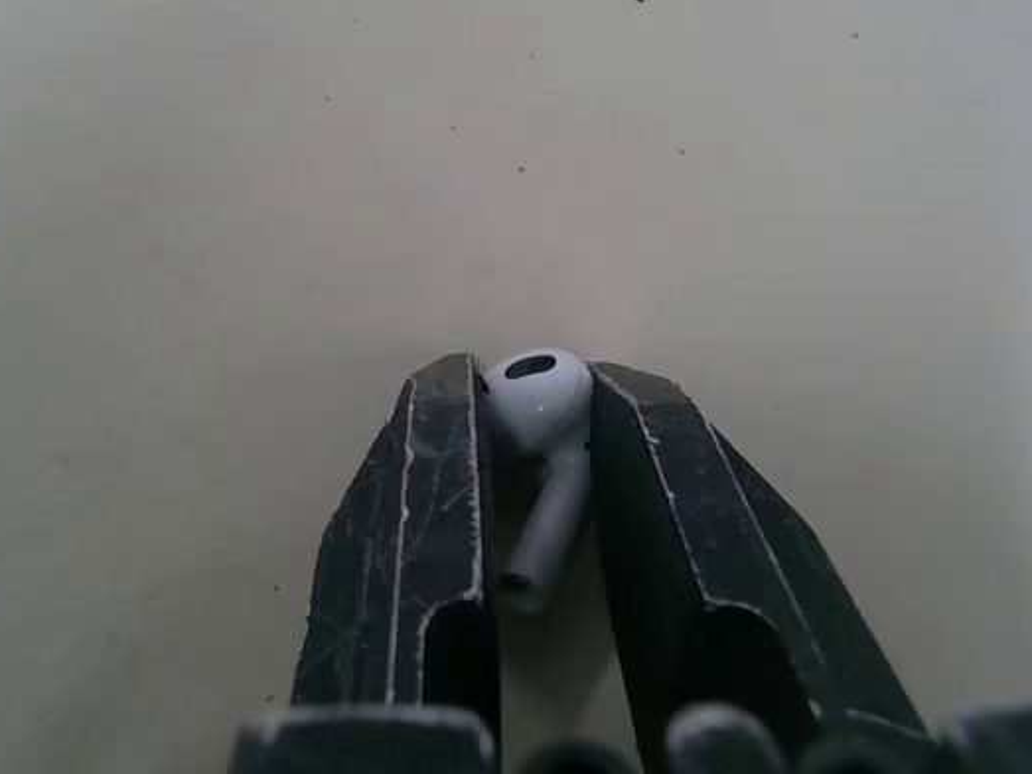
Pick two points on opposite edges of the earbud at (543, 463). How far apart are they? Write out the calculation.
Real size ≈ 2.7 cm
Edges: (535, 350), (553, 586)
Size in pixels = √((553 − 535)² + (586 − 350)²) = 237 px
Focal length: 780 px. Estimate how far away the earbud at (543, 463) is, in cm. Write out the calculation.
Depth = focal length × real size / size in pixels = 780 × 2.7 / 237 = 8.9 cm
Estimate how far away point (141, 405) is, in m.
0.103
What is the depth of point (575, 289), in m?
0.114
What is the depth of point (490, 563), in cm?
6.3
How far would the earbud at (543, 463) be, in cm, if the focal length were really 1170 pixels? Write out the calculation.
Depth = focal length × real size / size in pixels = 1170 × 2.7 / 237 = 13.3 cm
